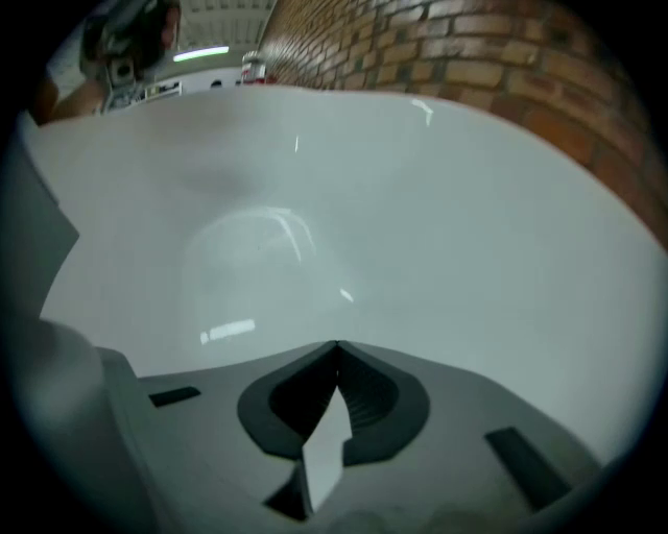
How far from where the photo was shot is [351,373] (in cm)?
8.7

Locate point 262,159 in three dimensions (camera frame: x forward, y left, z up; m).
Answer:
(0.527, 0.299, 0.428)

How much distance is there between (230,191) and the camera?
54.1 centimetres

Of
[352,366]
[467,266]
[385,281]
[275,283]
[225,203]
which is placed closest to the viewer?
[352,366]

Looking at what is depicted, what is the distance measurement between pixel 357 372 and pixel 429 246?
0.24 meters

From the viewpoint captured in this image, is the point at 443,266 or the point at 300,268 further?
the point at 300,268

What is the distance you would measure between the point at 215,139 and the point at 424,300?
906 mm

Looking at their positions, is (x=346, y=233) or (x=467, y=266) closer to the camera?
(x=467, y=266)

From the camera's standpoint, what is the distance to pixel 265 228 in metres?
0.52

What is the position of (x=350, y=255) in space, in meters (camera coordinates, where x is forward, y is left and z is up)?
(0.401, -0.034, 0.027)

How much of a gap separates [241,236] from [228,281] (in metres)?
0.17

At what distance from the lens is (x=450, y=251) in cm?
22.0

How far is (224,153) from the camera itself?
1.596 ft

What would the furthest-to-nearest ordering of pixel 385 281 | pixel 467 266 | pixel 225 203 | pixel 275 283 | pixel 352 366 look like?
pixel 225 203
pixel 275 283
pixel 385 281
pixel 467 266
pixel 352 366

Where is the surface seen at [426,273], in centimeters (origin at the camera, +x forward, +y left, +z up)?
(26.2, -16.1, -1.5)

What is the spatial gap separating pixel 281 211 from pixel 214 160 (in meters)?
0.38

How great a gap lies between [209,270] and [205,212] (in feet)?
0.90

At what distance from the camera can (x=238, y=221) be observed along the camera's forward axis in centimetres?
52.1

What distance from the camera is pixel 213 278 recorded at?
39.4 cm

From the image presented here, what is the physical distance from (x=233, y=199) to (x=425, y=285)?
0.72 metres

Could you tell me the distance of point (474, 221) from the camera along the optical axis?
7.14 inches

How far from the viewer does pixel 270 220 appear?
54.4 cm

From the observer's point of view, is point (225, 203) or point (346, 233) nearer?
point (346, 233)
